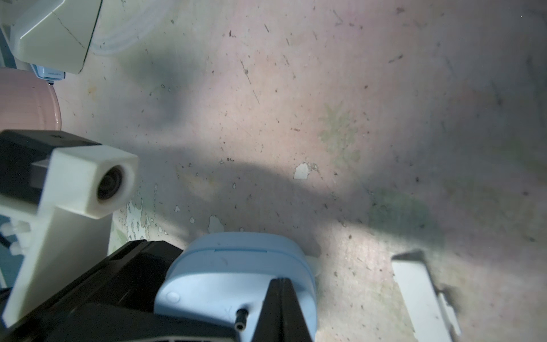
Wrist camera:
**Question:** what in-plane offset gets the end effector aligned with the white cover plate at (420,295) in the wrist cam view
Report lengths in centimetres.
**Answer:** 7.8cm to the right; 1.2cm down.

